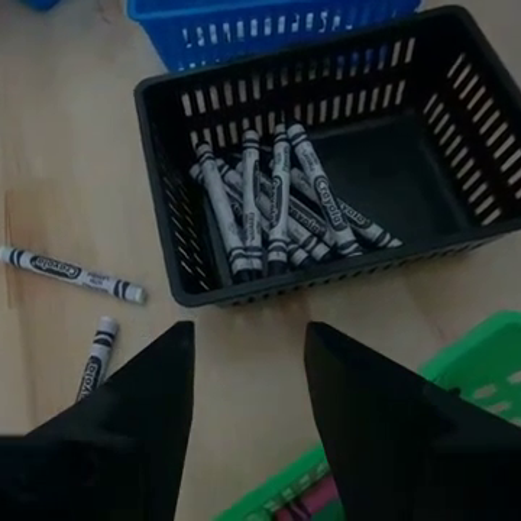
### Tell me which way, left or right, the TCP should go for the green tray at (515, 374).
Right.

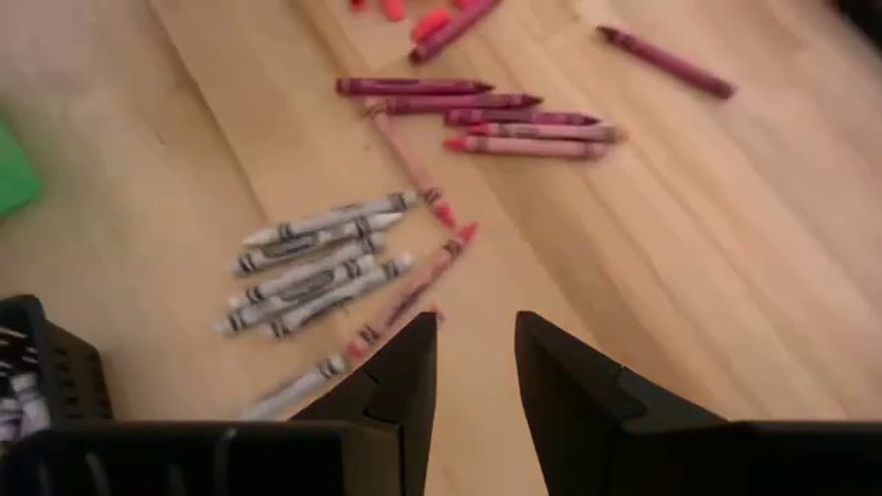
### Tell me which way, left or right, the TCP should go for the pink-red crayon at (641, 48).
Right.

